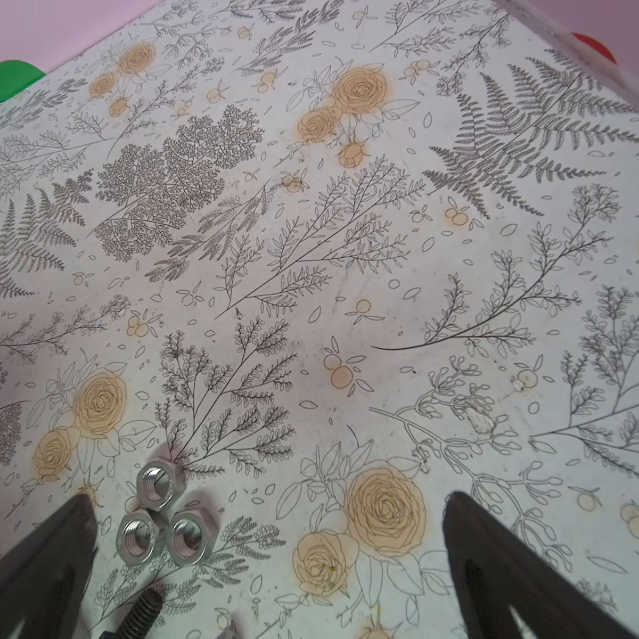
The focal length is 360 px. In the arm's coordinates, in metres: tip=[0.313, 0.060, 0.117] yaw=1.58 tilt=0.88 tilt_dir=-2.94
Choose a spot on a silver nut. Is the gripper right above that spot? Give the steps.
Silver nut: pixel (192, 533)
Where the gripper would land: (318, 496)
Error right in the picture ≈ -0.069 m
Error up in the picture ≈ -0.018 m
Picture right, in the arm's axes = (cos(yaw), sin(yaw)) = (cos(1.58), sin(1.58)) = (-0.009, 1.000)
Picture up, in the arm's axes = (-sin(yaw), cos(yaw)) = (-1.000, -0.009)
Move = error right × picture right + error up × picture up = -0.069 × (-0.009, 1.000) + (-0.018) × (-1.000, -0.009) = (0.019, -0.069) m
Goal = tip + move = (0.313, 0.060) + (0.019, -0.069) = (0.332, -0.009) m
Distance to move = √(0.019² + (-0.069)²) = 0.072 m
Lined up (within 0.02 m)? 0.072 ≥ 0.02, so no
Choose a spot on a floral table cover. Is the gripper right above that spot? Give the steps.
Floral table cover: pixel (320, 251)
Where the gripper would land: (318, 496)
Error right in the picture ≈ 0.008 m
Error up in the picture ≈ 0.138 m
Picture right, in the arm's axes = (cos(yaw), sin(yaw)) = (cos(1.58), sin(1.58)) = (-0.009, 1.000)
Picture up, in the arm's axes = (-sin(yaw), cos(yaw)) = (-1.000, -0.009)
Move = error right × picture right + error up × picture up = 0.008 × (-0.009, 1.000) + 0.138 × (-1.000, -0.009) = (-0.138, 0.007) m
Goal = tip + move = (0.313, 0.060) + (-0.138, 0.007) = (0.175, 0.067) m
Distance to move = √((-0.138)² + 0.007²) = 0.138 m
Lined up (within 0.02 m)? 0.138 ≥ 0.02, so no
